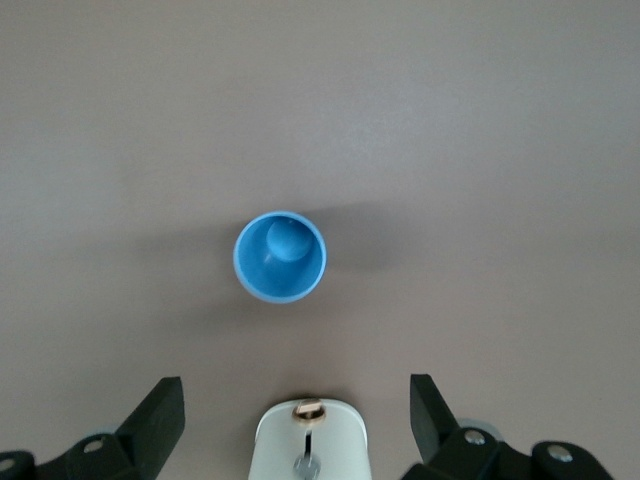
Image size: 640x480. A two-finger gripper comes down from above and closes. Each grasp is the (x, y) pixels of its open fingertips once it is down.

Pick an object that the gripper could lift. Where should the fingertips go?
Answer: [[296, 237], [318, 206]]

